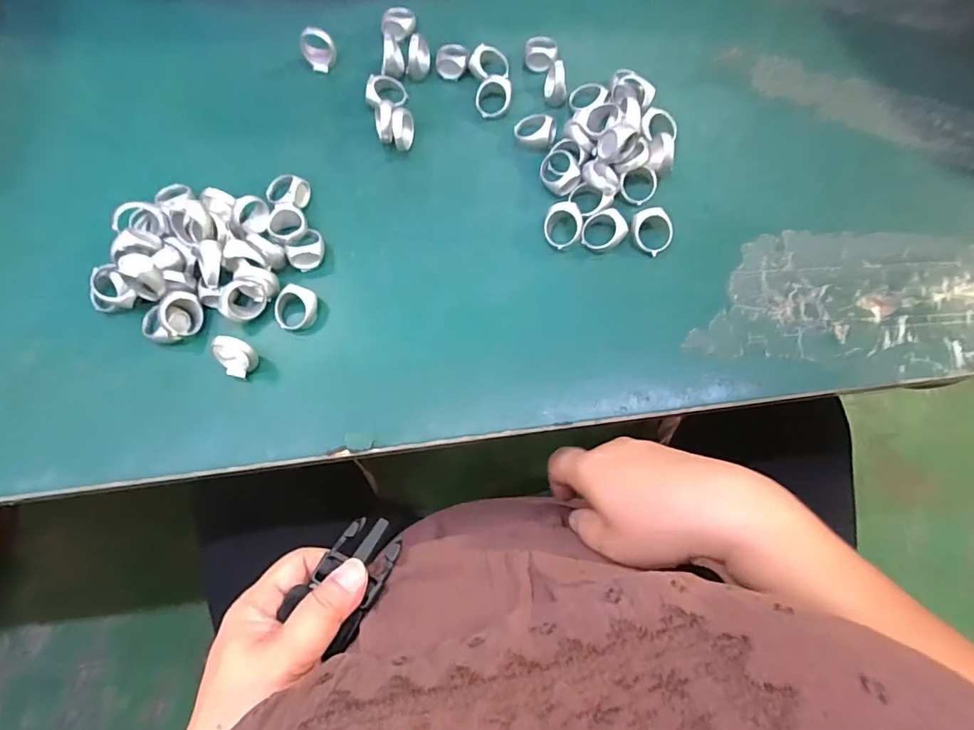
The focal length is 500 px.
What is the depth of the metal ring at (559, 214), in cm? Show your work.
Edge pixels: (563, 201), (563, 249)
Actual span ~ 3.1 cm
Apparent span = 249 - 201 = 48 px
Depth = focal length * actual span / apparent span = 500 * 3.1 / 48 = 32.3 cm
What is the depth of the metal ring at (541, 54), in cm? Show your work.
Edge pixels: (541, 36), (541, 73)
Actual span ~ 2.6 cm
Apparent span = 73 - 36 = 37 px
Depth = focal length * actual span / apparent span = 500 * 2.6 / 37 = 35.1 cm
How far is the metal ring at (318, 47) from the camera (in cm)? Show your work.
Edge pixels: (318, 28), (318, 72)
Actual span ~ 3.2 cm
Apparent span = 72 - 28 = 44 px
Depth = focal length * actual span / apparent span = 500 * 3.2 / 44 = 36.4 cm
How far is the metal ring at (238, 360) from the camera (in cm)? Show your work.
Edge pixels: (216, 336), (251, 372)
Actual span ~ 3.0 cm
Apparent span = sqrt((251 - 216)**2 + (372 - 336)**2) = 50 px
Depth = focal length * actual span / apparent span = 500 * 3.0 / 50 = 30.0 cm
